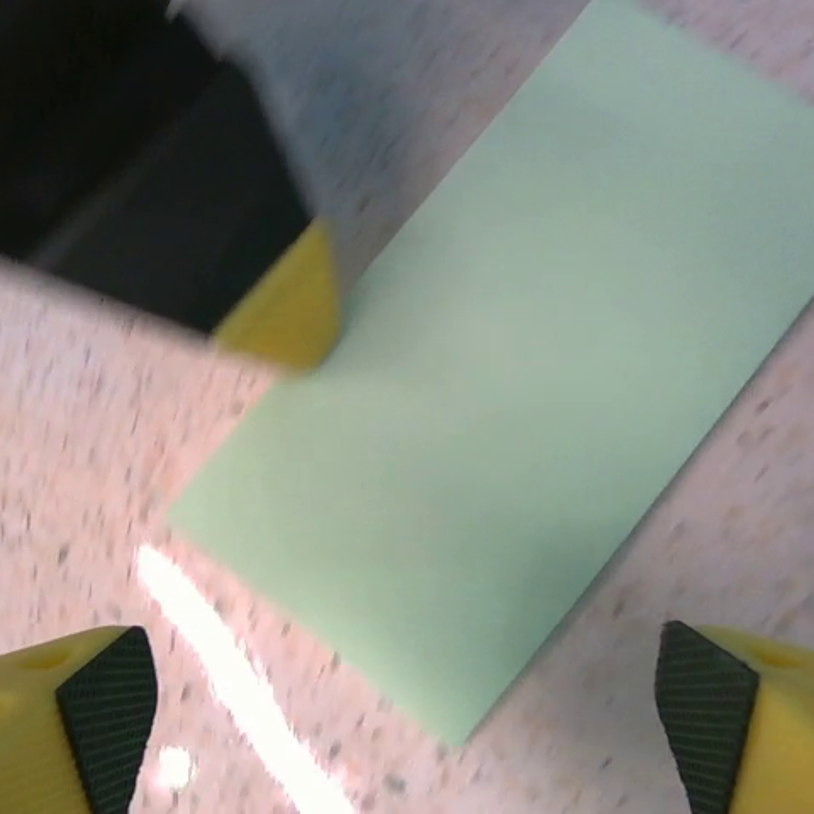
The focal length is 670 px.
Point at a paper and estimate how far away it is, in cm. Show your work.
Pixel: (531, 372)
Edge pixels: (313, 630), (759, 76)
Apparent size = sqrt((759 - 313)**2 + (630 - 76)**2) = 711 px
Real size ~ 20.8 cm
Distance = focal length * real size / apparent size = 670 * 20.8 / 711 = 19.6 cm
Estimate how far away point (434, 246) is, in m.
0.21
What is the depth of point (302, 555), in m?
0.19
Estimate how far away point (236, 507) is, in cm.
20.0
